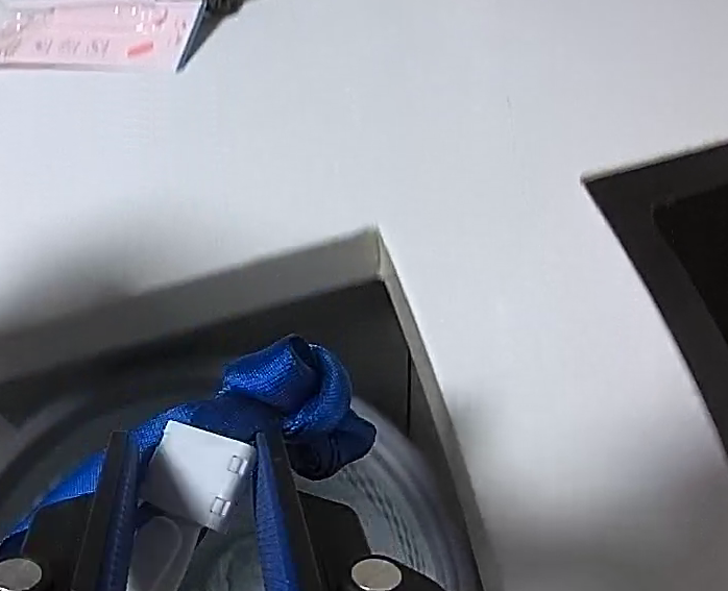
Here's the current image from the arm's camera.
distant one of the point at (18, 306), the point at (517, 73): The point at (517, 73).
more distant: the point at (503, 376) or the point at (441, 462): The point at (441, 462).
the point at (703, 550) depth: 18.5 centimetres.
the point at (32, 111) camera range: 33.6 centimetres.
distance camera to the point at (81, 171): 30.0 centimetres.
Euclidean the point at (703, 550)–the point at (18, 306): 29.4 centimetres.
